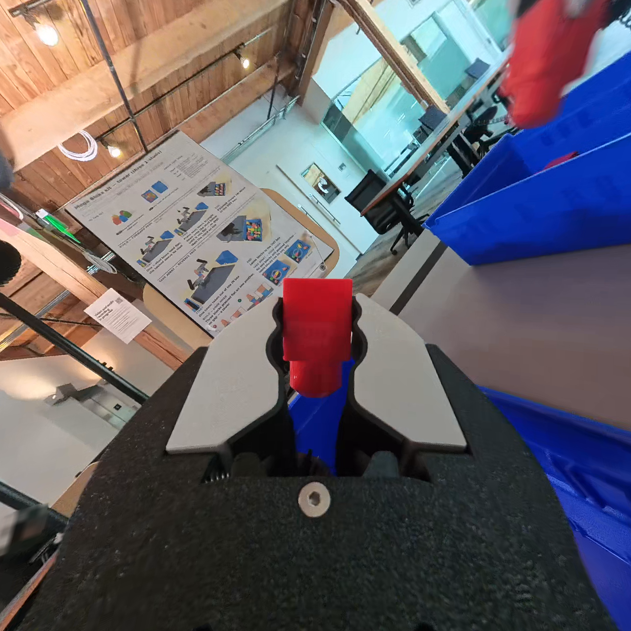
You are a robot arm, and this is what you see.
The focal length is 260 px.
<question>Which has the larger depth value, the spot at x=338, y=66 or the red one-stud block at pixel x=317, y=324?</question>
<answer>That would be the spot at x=338, y=66.</answer>
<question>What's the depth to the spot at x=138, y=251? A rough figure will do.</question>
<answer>Estimated at 0.5 meters.</answer>
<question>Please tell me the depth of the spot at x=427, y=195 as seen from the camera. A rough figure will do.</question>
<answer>4.7 meters or so.</answer>
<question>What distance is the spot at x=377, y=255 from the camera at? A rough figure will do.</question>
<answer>It's roughly 4.3 meters from the lens.</answer>
